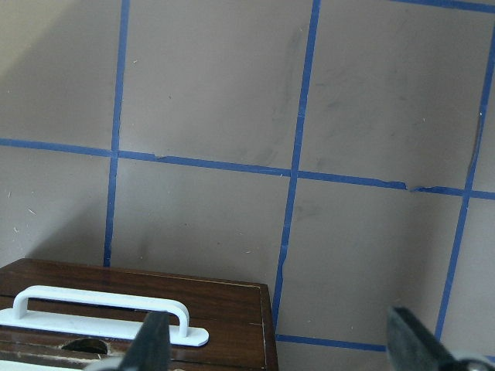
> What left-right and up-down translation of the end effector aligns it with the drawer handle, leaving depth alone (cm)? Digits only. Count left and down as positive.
[+23.2, +8.2]
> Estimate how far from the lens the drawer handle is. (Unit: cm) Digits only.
33.6
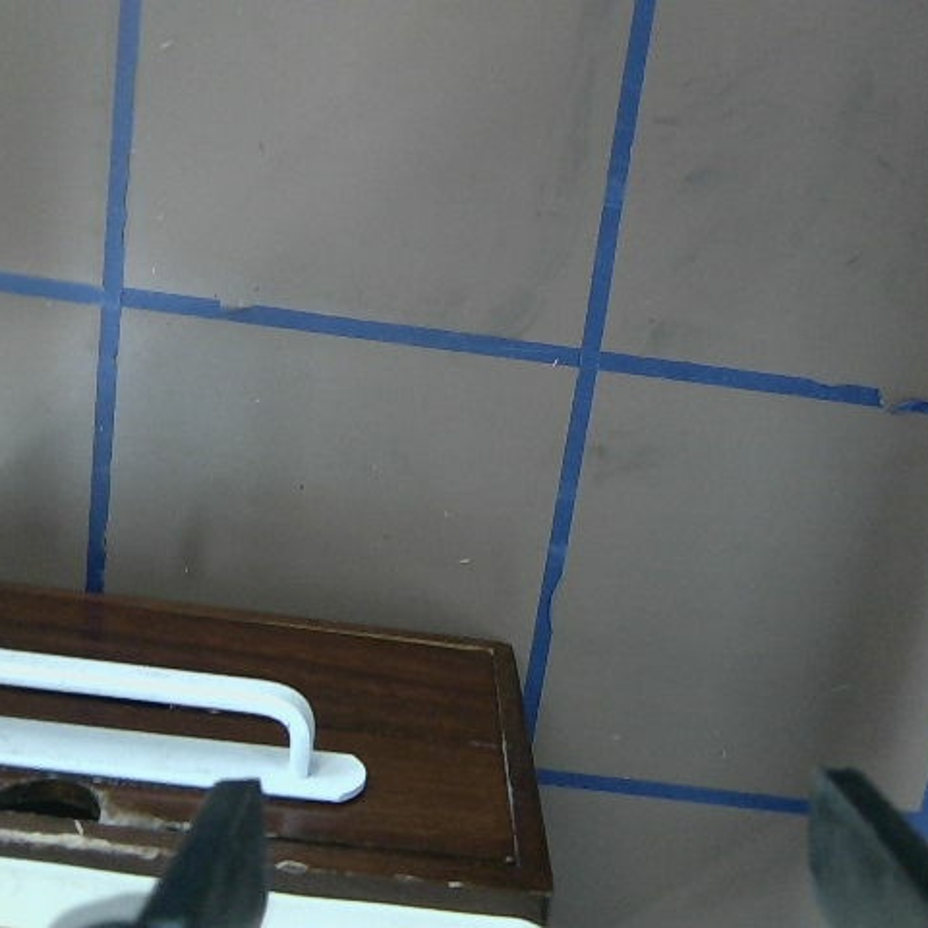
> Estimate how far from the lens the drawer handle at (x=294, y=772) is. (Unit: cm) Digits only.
32.4
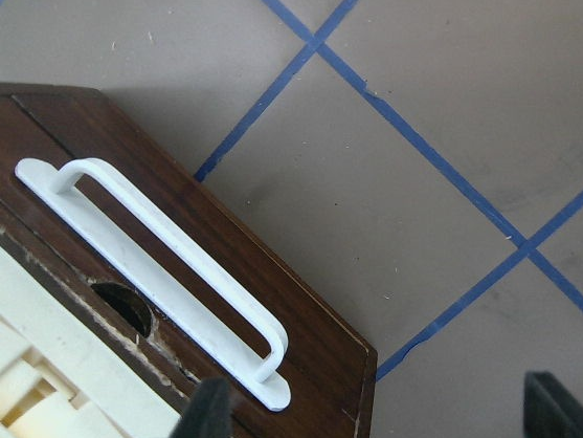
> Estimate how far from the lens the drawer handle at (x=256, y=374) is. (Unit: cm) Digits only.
27.8
